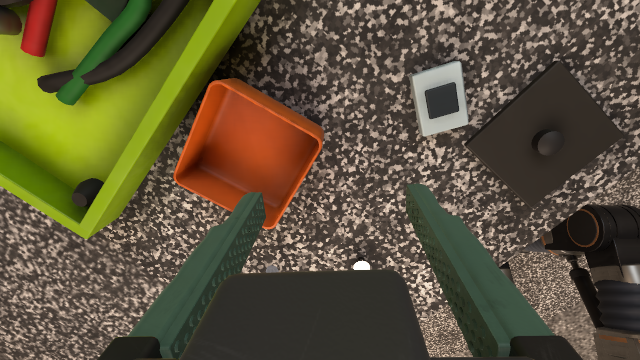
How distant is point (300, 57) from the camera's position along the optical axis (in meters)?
0.282

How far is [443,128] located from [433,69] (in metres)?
0.056

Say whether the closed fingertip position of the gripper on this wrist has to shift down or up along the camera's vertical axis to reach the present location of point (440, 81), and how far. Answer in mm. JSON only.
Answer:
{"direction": "up", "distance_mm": 103}

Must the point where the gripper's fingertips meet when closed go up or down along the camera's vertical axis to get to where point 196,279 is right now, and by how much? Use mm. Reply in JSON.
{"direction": "down", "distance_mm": 21}

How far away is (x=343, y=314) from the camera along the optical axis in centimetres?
4.0

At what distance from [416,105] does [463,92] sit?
0.043m

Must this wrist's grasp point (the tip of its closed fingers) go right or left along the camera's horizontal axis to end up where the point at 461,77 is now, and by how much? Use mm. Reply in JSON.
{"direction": "right", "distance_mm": 121}

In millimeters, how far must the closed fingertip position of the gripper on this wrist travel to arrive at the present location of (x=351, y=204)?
171

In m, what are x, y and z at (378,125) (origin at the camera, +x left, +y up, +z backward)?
(-0.060, 0.056, -0.301)

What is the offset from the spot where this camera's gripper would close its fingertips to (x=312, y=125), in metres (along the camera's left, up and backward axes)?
(0.015, 0.065, -0.115)

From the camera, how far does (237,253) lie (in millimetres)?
126

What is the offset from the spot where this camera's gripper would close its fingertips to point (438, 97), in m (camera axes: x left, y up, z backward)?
(-0.102, 0.089, -0.103)

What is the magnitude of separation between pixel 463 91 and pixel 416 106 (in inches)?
1.69

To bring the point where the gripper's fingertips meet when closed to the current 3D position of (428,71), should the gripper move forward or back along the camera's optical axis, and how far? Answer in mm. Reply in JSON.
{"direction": "forward", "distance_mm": 99}

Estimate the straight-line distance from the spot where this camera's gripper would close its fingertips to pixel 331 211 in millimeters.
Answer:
174

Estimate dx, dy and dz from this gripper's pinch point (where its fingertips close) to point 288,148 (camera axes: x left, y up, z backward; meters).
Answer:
(0.041, 0.046, -0.143)

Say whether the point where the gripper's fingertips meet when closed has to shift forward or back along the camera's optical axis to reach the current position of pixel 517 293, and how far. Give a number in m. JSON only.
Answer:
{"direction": "back", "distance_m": 0.086}

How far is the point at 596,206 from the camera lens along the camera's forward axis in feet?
2.198

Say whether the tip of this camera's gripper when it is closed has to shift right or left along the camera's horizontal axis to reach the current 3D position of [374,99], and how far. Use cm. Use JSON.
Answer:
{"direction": "right", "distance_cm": 4.6}

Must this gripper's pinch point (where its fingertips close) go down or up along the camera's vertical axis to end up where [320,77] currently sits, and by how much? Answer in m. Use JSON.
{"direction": "up", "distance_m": 0.113}
